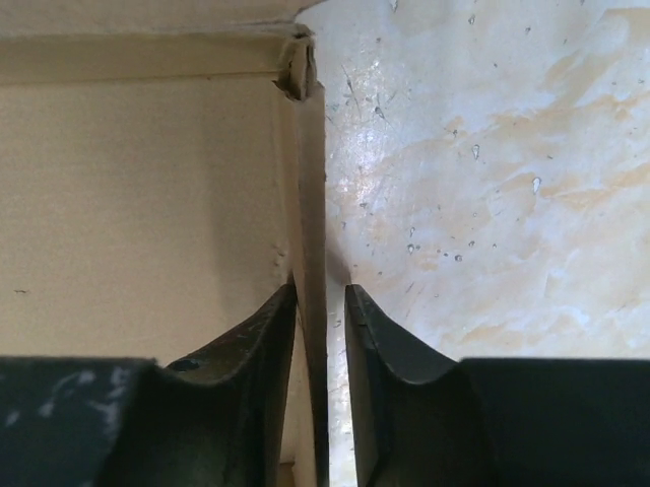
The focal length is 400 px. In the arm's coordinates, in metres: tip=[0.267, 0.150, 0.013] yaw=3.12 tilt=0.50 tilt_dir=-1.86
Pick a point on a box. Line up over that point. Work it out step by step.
Box: at (164, 139)
Going straight down, the gripper lands at: (314, 300)
Offset right in the image ≈ -0.046 m
Offset up in the image ≈ 0.059 m
Image right, in the arm's axes = (cos(yaw), sin(yaw)) = (cos(3.12), sin(3.12)) = (-1.000, 0.022)
Image up, in the arm's axes = (-sin(yaw), cos(yaw)) = (-0.022, -1.000)
Move = offset right × image right + offset up × image up = -0.046 × (-1.000, 0.022) + 0.059 × (-0.022, -1.000) = (0.045, -0.060) m
Target = tip + move = (0.267, 0.150) + (0.045, -0.060) = (0.312, 0.090) m
Distance to move = √(0.045² + (-0.060)²) = 0.075 m
Lined up before moving (within 0.02 m)? 0.075 ≥ 0.02, so no
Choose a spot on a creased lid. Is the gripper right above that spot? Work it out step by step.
Creased lid: at (37, 17)
Going straight down, the gripper lands at: (314, 300)
Offset right in the image ≈ -0.073 m
Offset up in the image ≈ 0.090 m
Image right, in the arm's axes = (cos(yaw), sin(yaw)) = (cos(3.12), sin(3.12)) = (-1.000, 0.022)
Image up, in the arm's axes = (-sin(yaw), cos(yaw)) = (-0.022, -1.000)
Move = offset right × image right + offset up × image up = -0.073 × (-1.000, 0.022) + 0.090 × (-0.022, -1.000) = (0.071, -0.092) m
Target = tip + move = (0.267, 0.150) + (0.071, -0.092) = (0.338, 0.058) m
Distance to move = √(0.071² + (-0.092)²) = 0.116 m
Lined up (within 0.02 m)? 0.116 ≥ 0.02, so no
